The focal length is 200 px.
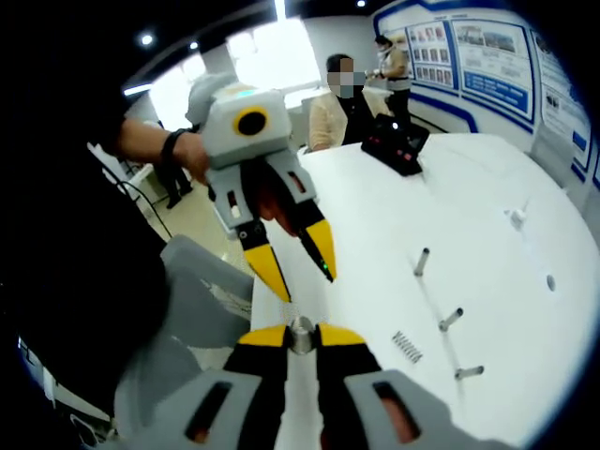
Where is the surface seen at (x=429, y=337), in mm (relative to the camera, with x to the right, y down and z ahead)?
(171, 141, 198)

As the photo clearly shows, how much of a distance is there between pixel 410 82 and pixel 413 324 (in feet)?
8.542

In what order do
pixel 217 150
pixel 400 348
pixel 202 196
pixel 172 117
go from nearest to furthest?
pixel 217 150, pixel 400 348, pixel 202 196, pixel 172 117

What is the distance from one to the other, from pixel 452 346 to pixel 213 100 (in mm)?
374

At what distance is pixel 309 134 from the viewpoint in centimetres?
96.0

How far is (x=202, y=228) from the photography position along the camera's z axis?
77.45 inches

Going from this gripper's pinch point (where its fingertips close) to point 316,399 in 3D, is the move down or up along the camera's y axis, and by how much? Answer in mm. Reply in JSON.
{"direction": "down", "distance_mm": 149}

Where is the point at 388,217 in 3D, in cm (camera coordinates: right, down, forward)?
(17.0, -2.9, 36.5)

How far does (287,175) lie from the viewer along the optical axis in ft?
0.540

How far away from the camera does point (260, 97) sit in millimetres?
112

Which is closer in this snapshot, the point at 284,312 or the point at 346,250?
the point at 284,312

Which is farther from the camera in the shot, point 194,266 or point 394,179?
point 394,179

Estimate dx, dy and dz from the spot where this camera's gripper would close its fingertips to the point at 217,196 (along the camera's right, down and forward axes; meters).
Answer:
(-0.075, -0.091, 0.024)

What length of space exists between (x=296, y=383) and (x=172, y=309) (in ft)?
0.651

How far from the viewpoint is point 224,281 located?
1.016 feet

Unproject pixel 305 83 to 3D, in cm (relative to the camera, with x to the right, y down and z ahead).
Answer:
(4.1, -308.6, 324.1)

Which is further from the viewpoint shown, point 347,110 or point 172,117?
point 172,117

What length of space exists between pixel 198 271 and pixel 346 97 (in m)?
1.028

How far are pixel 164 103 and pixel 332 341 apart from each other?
515.2cm

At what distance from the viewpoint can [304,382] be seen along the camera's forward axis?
204mm

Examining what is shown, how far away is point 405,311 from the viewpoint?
9.29 inches

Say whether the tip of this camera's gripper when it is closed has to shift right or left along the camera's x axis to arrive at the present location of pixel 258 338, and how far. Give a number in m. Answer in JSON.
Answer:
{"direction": "left", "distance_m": 0.025}

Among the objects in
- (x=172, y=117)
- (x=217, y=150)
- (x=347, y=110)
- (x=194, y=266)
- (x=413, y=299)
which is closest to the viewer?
(x=217, y=150)

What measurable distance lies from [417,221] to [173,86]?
498.2 centimetres

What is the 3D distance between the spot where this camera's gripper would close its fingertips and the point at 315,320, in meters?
0.155

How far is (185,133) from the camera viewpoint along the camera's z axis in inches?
8.01

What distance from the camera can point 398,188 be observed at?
41.8 centimetres
